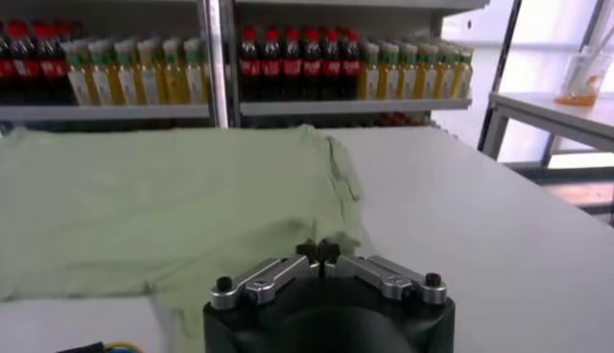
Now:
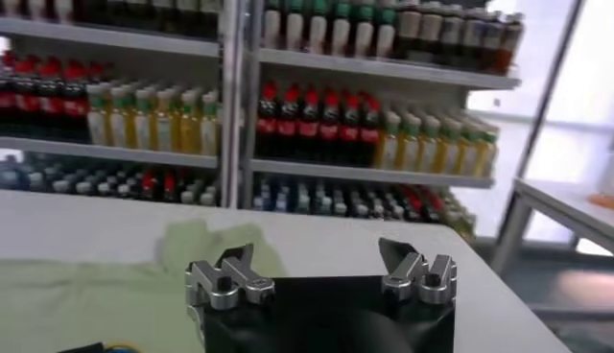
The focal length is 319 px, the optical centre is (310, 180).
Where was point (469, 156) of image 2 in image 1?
[447, 79]
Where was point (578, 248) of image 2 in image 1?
[549, 166]
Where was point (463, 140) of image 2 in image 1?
[440, 64]
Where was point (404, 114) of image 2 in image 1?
[382, 44]
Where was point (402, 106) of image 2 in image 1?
[380, 37]
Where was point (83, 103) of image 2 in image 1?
[61, 62]
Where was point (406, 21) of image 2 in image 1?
out of view
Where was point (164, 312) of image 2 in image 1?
[208, 199]
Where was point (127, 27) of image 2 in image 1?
out of view
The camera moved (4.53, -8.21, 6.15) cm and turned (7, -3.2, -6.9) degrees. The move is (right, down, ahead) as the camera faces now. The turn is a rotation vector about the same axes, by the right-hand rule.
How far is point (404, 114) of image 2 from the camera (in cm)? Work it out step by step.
Match in image 1: (382, 44)
Lens distortion: small
Without the rotation = (382, 44) rotated by (-7, 3.2, 6.9) degrees = (411, 96)
Disparity in y = 96 - 114 = -18 px
Pixels from centre = 96 - 180 = -84 px
Depth = (focal length × move down - pixels from centre × move ahead) / disparity = (319 × (-8.21) - (-84) × 6.15) / (-18) = (-2618.99 - (-516.6)) / (-18) = -2102.39 / (-18) = 116.8 cm
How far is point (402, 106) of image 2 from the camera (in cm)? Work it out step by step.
Match in image 1: (380, 37)
Lens distortion: small
Without the rotation = (380, 37) rotated by (-7, 3.2, 6.9) degrees = (409, 90)
Disparity in y = 90 - 106 = -16 px
Pixels from centre = 90 - 180 = -90 px
Depth = (focal length × move down - pixels from centre × move ahead) / disparity = (319 × (-8.21) - (-90) × 6.15) / (-16) = (-2618.99 - (-553.5)) / (-16) = -2065.49 / (-16) = 129.1 cm
